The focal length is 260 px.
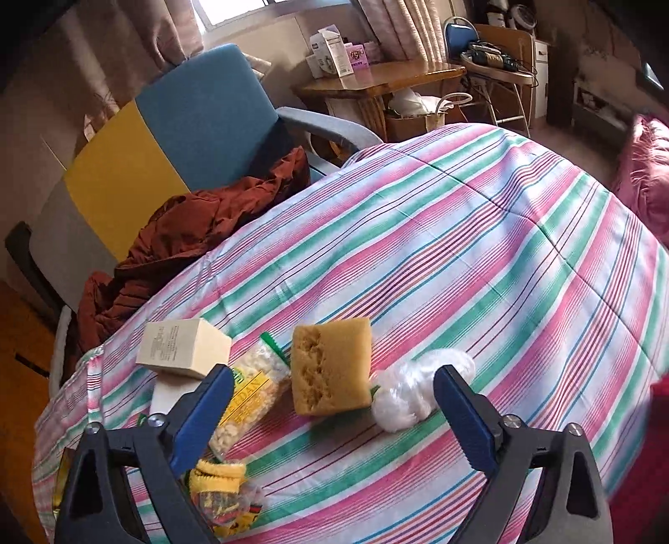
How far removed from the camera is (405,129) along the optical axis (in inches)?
28.01

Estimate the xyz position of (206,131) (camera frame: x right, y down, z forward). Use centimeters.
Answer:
(-39.4, -50.2, 61.3)

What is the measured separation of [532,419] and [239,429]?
224 mm

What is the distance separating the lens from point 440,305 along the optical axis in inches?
8.20

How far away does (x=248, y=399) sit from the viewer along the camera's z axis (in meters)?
0.18

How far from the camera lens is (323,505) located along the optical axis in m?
0.14

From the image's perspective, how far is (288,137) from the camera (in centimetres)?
73.7

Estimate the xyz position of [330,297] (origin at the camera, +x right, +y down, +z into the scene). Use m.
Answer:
(-0.003, 0.004, 0.243)

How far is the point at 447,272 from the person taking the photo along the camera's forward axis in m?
0.22

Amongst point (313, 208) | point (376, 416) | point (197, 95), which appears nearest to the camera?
point (376, 416)

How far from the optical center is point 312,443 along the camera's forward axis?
17.6 cm

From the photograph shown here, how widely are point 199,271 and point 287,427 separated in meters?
0.25

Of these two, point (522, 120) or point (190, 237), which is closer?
point (190, 237)

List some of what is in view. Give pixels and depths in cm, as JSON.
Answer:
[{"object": "box", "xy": [183, 347], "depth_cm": 20.2}]

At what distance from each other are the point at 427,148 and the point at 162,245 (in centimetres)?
49.7

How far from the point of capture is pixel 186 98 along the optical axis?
527 mm

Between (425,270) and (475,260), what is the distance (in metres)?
0.05

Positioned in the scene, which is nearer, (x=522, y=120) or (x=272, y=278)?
(x=272, y=278)
